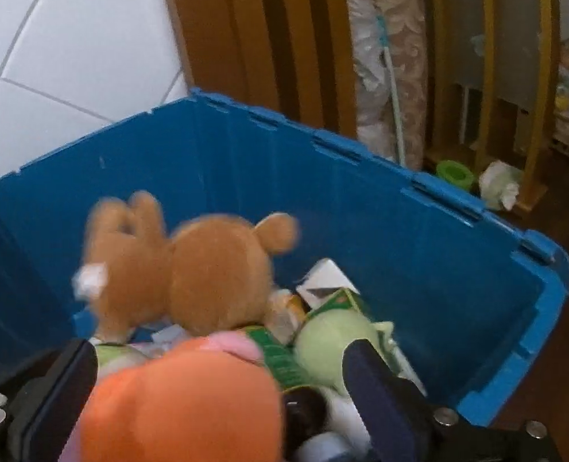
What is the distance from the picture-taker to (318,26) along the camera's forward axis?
2.701 ft

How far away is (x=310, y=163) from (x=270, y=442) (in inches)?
10.45

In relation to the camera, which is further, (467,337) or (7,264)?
(7,264)

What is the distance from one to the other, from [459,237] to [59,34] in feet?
2.749

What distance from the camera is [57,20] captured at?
0.567 m

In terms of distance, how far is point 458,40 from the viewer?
103.1 cm

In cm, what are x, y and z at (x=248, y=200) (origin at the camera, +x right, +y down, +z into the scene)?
(-5.0, -4.2, 49.0)

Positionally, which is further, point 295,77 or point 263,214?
point 295,77

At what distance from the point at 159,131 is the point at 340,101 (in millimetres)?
620

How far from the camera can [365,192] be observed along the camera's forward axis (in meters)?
0.302

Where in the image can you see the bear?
[182, 272]

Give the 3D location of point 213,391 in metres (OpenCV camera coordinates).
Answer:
(-0.030, 0.074, 0.149)

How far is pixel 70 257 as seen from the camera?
510mm

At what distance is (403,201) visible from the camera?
0.884 feet

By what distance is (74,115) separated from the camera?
2.292ft

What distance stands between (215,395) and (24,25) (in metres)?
0.837

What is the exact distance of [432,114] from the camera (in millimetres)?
1240

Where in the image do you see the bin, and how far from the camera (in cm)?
[343, 198], 32.9 cm
